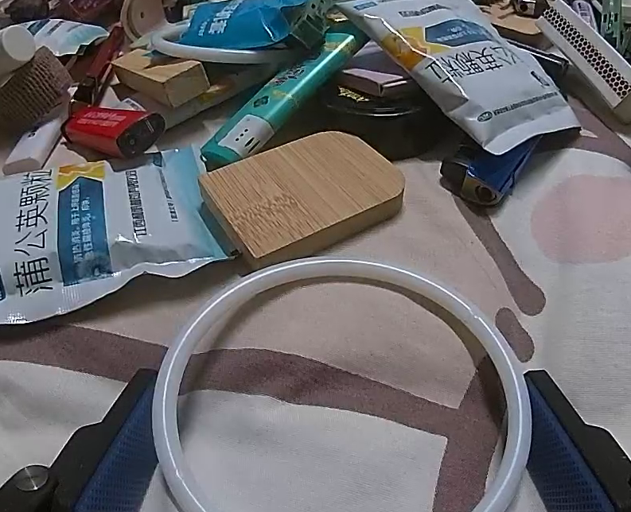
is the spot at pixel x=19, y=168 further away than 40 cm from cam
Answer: No
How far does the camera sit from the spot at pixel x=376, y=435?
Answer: About 9.2 cm
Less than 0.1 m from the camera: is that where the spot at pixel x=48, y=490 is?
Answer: Yes
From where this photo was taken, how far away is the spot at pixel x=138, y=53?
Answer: About 22.3 cm
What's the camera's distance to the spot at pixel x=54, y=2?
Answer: About 26.9 cm
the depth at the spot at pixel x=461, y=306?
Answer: About 11.2 cm
